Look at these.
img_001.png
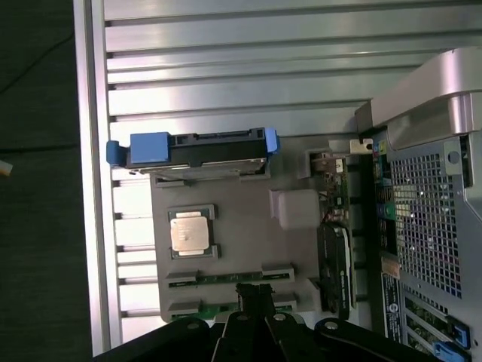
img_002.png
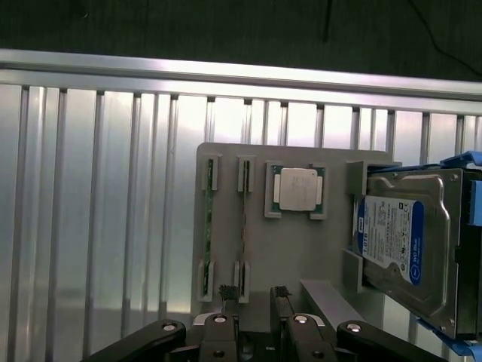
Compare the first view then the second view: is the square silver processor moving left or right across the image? right
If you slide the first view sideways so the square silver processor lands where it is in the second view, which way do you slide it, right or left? right
